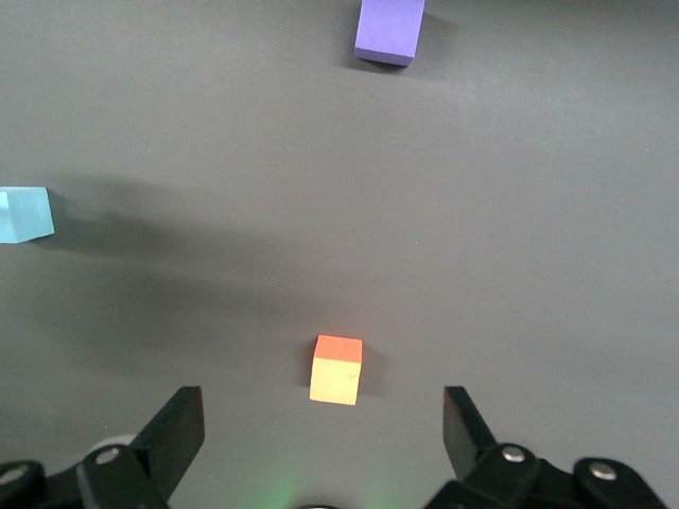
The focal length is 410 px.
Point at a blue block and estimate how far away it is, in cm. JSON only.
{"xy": [24, 214], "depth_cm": 49.9}
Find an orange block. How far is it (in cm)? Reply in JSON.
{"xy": [336, 369], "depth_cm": 51.0}
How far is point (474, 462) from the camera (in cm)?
11.5
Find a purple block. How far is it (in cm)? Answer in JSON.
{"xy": [388, 29], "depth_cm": 40.4}
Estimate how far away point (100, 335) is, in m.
0.581
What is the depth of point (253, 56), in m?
0.471
